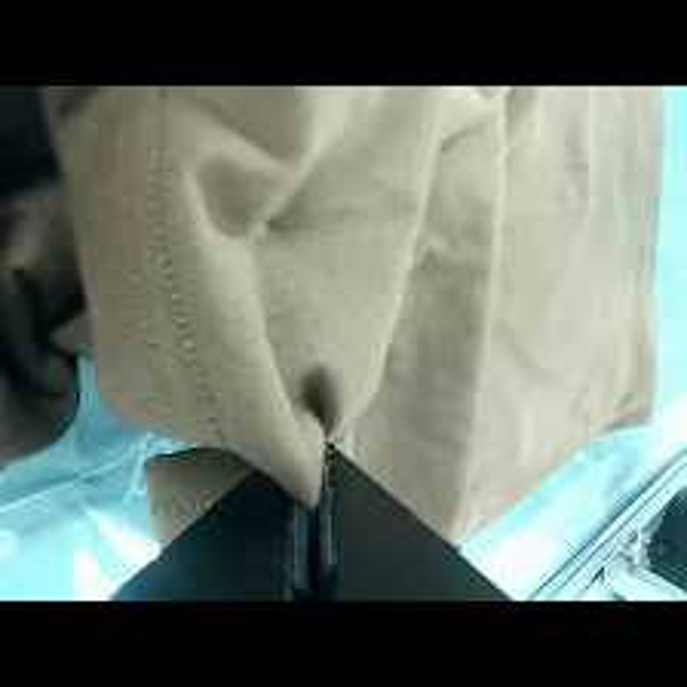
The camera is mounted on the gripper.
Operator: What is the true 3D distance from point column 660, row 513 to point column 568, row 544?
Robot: 5.5in or so.
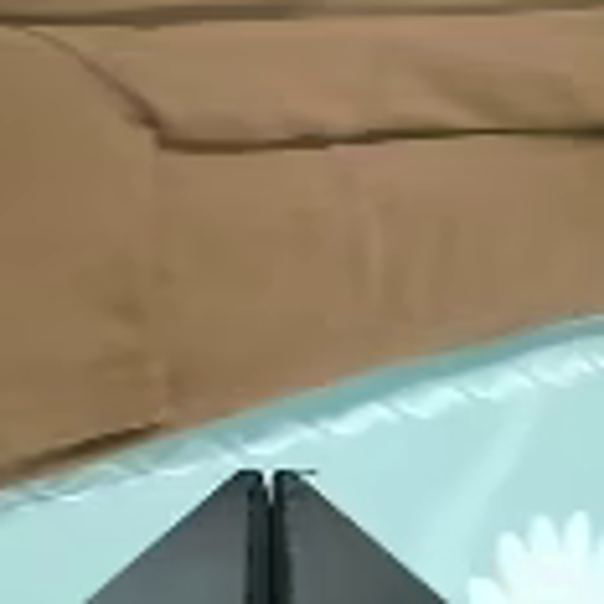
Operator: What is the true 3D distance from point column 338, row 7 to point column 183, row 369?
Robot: 5.5in or so.
